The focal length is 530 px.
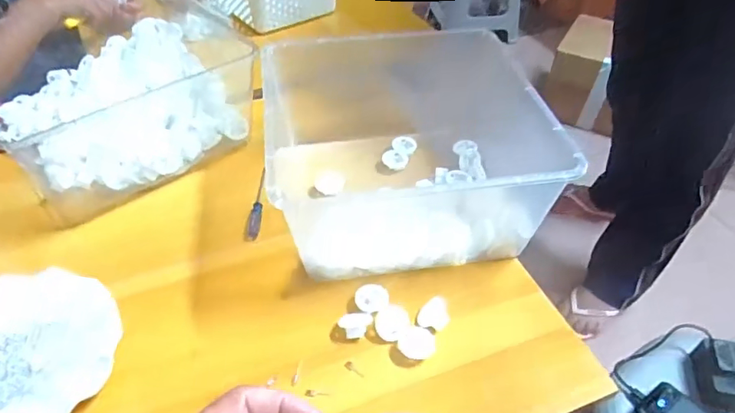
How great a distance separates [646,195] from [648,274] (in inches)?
6.38

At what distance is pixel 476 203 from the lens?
617mm

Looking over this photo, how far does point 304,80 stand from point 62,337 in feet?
1.373

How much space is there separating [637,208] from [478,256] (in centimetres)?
59.9

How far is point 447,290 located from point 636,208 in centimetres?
65.2

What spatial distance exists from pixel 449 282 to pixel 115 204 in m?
0.424

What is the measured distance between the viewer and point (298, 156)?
700 millimetres

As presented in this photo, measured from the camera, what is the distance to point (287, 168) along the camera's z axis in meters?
0.682

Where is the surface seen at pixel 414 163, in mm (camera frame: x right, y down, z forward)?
(63, -57, 700)

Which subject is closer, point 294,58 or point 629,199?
point 294,58

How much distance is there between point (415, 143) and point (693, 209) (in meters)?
0.560

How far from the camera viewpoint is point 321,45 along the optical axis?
2.315 ft

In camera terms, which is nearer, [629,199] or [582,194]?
[629,199]

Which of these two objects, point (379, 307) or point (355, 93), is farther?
point (355, 93)

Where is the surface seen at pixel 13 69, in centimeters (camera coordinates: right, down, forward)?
(-51.3, -19.9, 76.6)

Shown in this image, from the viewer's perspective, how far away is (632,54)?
3.297ft

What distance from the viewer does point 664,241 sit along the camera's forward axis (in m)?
0.994

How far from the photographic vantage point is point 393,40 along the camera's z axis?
70.7 centimetres

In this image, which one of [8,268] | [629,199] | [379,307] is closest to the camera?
[379,307]

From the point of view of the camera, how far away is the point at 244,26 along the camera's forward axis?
1.001 metres

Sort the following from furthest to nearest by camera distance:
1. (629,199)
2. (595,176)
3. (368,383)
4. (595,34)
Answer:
(595,34) → (595,176) → (629,199) → (368,383)

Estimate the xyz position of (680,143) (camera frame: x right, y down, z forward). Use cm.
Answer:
(54.9, -11.0, 92.6)

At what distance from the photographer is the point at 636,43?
98.9cm
